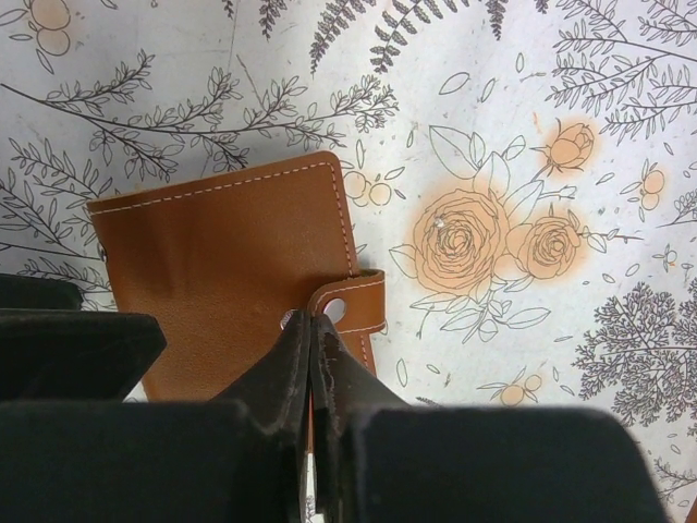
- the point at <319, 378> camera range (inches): 3.6
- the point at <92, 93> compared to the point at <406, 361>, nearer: point at <92, 93>
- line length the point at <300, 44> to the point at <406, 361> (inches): 4.9
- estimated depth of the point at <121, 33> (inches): 5.3
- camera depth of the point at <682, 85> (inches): 7.7
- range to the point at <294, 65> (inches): 6.0
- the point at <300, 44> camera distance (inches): 5.9
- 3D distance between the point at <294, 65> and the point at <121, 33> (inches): 2.1
